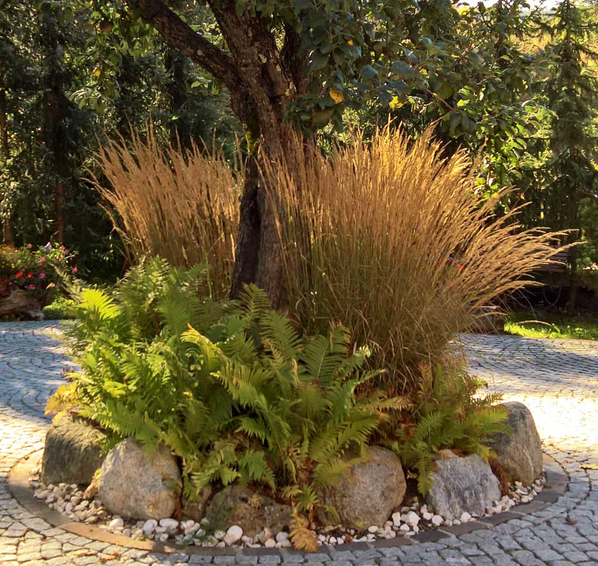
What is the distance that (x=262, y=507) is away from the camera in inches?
96.6

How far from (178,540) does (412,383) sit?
120 centimetres

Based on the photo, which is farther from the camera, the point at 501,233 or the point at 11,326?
the point at 11,326

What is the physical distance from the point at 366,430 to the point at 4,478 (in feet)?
5.53

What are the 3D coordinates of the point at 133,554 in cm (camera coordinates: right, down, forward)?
(-58, 95, 226)

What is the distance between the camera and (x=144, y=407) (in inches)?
103

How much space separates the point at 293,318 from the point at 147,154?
143 centimetres

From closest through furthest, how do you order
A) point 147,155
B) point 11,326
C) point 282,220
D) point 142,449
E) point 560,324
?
point 142,449 < point 282,220 < point 147,155 < point 11,326 < point 560,324

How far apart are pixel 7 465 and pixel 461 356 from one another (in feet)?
7.39

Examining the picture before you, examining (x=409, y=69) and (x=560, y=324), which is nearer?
(x=409, y=69)

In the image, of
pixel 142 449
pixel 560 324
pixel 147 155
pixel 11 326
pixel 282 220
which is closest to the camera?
pixel 142 449

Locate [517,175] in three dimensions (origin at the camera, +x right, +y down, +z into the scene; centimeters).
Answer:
(125, -62, 370)

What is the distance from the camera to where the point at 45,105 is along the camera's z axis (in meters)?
10.2

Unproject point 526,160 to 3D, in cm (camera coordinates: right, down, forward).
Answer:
(311, -167, 883)

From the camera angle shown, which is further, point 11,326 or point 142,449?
point 11,326

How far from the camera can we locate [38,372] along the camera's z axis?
5.33 m

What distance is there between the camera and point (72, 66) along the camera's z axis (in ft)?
32.9

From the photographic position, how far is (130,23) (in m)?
4.15

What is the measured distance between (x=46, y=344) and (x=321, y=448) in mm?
4849

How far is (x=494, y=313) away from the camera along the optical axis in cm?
317

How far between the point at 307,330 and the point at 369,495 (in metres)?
0.79

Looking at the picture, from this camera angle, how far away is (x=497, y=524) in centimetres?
257

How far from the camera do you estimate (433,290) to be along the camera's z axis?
285 cm
